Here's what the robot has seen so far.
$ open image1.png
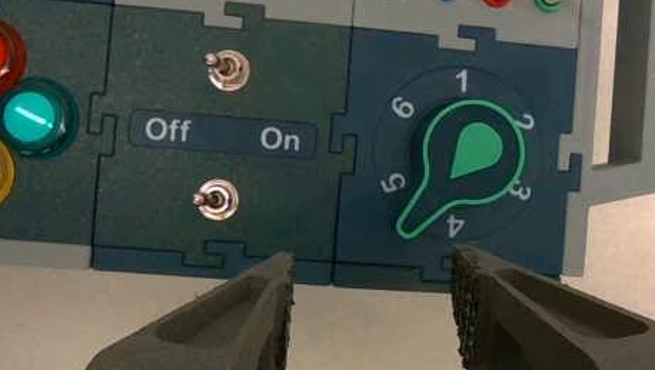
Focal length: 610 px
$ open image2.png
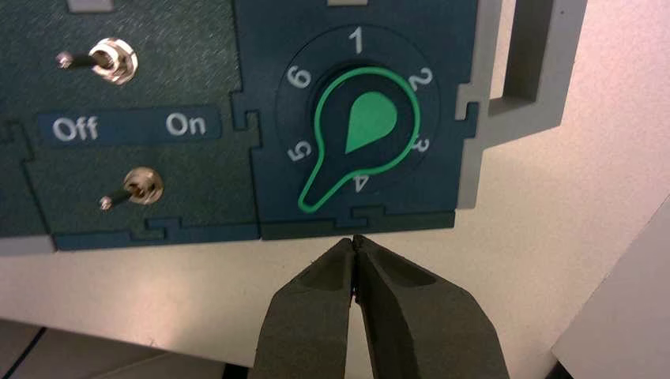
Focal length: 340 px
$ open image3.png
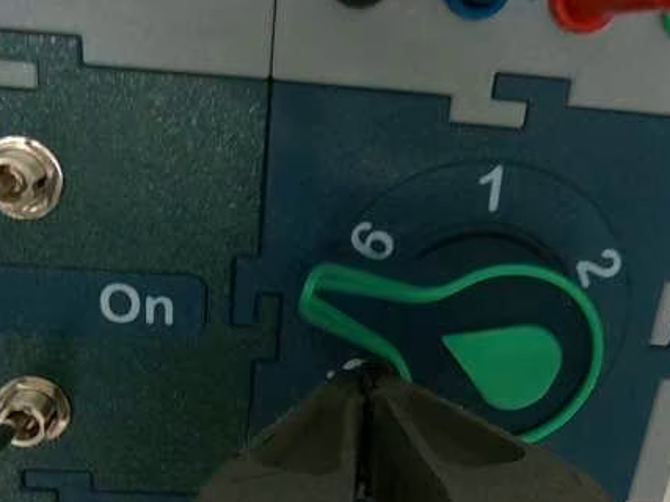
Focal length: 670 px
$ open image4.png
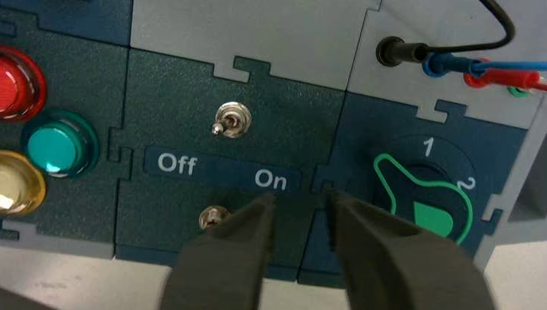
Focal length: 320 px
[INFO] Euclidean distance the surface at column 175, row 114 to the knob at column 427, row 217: 12.5 centimeters
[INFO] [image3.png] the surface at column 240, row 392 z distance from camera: 15.3 centimeters
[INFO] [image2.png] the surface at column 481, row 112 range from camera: 15.2 centimeters
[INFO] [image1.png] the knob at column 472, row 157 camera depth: 23.5 centimeters
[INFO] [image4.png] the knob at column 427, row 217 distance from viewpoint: 14.6 centimeters
